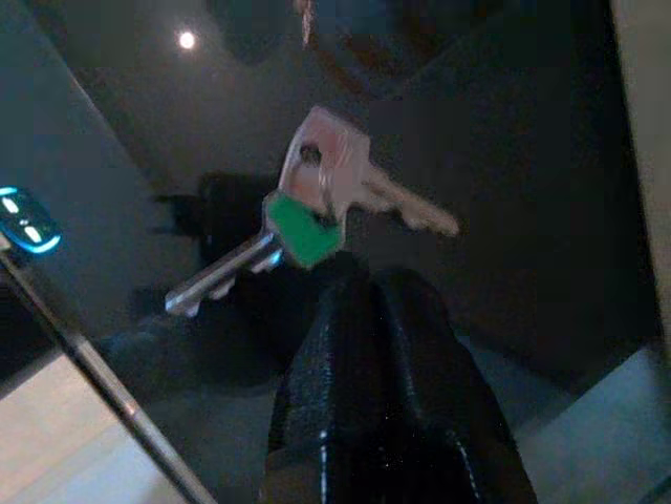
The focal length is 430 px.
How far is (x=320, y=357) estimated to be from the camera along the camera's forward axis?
0.07 meters

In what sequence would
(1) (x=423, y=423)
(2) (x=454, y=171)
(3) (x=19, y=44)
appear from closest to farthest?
(1) (x=423, y=423), (3) (x=19, y=44), (2) (x=454, y=171)

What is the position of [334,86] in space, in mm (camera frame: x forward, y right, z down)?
(106, 0, -40)

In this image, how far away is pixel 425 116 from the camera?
4.44 inches

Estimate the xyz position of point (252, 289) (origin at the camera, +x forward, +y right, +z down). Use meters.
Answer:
(0.108, -0.021, 0.011)

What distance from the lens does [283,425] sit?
6.1 cm

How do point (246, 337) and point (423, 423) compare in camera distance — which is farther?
point (246, 337)

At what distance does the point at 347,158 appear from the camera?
0.335 feet

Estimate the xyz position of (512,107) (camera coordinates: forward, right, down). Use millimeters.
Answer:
(116, 48, -38)

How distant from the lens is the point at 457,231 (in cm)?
12.0

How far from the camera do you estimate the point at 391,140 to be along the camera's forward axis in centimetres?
11.1

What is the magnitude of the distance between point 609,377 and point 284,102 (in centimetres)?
13.9

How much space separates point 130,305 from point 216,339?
2.3 centimetres

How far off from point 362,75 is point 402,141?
1.9cm

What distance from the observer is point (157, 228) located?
0.335 ft

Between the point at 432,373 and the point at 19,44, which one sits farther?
the point at 19,44

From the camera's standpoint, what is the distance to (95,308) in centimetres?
10.3

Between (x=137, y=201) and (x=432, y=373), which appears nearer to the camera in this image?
(x=432, y=373)

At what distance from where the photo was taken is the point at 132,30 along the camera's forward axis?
0.10m

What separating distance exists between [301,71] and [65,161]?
0.193 feet

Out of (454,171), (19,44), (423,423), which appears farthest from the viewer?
(454,171)

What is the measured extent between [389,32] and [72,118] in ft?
0.26
